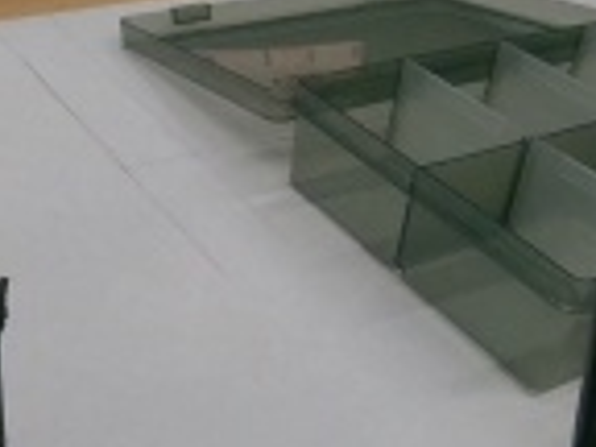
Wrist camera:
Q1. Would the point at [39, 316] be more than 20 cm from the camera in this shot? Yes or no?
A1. Yes.

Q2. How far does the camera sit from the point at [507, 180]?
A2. I'd say 42.0 cm.

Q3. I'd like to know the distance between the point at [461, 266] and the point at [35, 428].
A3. Around 18.1 cm, point to point.

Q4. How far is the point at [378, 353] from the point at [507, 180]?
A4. Somewhere around 11.5 cm.

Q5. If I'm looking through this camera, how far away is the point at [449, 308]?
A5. I'd estimate 37.8 cm.

